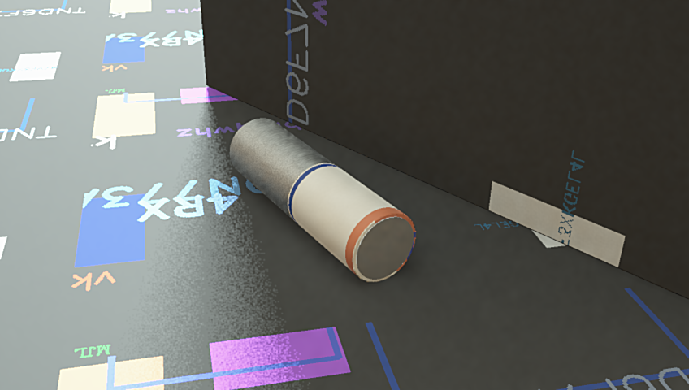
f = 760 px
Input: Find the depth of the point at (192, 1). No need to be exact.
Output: about 403 mm
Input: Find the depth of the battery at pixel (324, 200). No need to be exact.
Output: about 185 mm
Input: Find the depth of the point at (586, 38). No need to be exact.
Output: about 174 mm
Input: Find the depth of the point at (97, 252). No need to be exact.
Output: about 192 mm
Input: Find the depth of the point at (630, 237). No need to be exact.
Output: about 184 mm
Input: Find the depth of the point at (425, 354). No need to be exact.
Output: about 160 mm
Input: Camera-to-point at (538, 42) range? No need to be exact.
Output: about 184 mm
